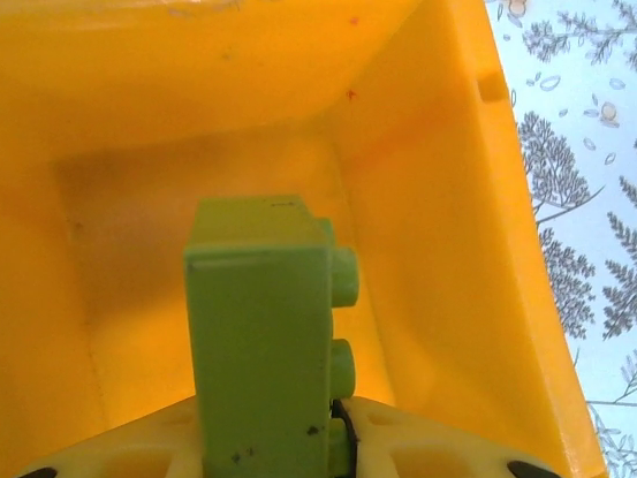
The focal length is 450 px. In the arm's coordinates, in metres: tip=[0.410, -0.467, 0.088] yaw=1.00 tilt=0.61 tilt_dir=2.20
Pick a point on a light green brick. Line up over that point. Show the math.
Light green brick: pixel (259, 346)
Going straight down, the gripper lands at: (280, 418)
Error right in the image ≈ -0.011 m
Error up in the image ≈ 0.018 m
Image right, in the arm's axes = (cos(yaw), sin(yaw)) = (cos(1.00), sin(1.00)) = (0.540, 0.841)
Image up, in the arm's axes = (-sin(yaw), cos(yaw)) = (-0.841, 0.540)
Move = error right × image right + error up × image up = -0.011 × (0.540, 0.841) + 0.018 × (-0.841, 0.540) = (-0.021, 0.000) m
Target = tip + move = (0.410, -0.467) + (-0.021, 0.000) = (0.389, -0.467) m
Length of the move = √((-0.021)² + 0.000²) = 0.021 m
Lined up already (within 0.02 m)? 0.021 ≥ 0.02, so no
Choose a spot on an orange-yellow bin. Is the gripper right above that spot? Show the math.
Orange-yellow bin: pixel (441, 265)
Going straight down, the gripper lands at: (280, 418)
Error right in the image ≈ 0.046 m
Error up in the image ≈ 0.033 m
Image right, in the arm's axes = (cos(yaw), sin(yaw)) = (cos(1.00), sin(1.00)) = (0.540, 0.841)
Image up, in the arm's axes = (-sin(yaw), cos(yaw)) = (-0.841, 0.540)
Move = error right × image right + error up × image up = 0.046 × (0.540, 0.841) + 0.033 × (-0.841, 0.540) = (-0.003, 0.057) m
Target = tip + move = (0.410, -0.467) + (-0.003, 0.057) = (0.407, -0.410) m
Length of the move = √((-0.003)² + 0.057²) = 0.057 m
Lined up (within 0.02 m)? 0.057 ≥ 0.02, so no
